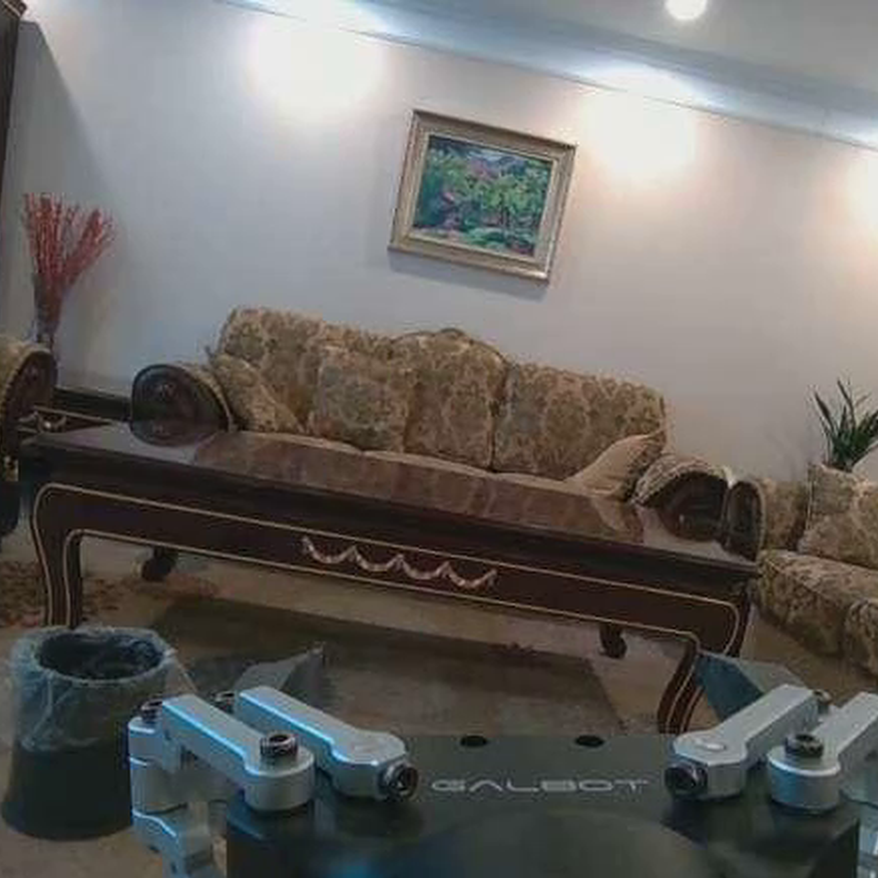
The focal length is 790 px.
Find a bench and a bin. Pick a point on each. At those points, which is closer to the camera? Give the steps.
Bench: pixel (383, 518), depth ≈ 181.7 cm
Bin: pixel (83, 720), depth ≈ 118.3 cm
Depths: 118.3 < 181.7
Answer: bin
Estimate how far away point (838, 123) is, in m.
3.806
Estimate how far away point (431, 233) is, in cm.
377.9
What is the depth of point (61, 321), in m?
3.698
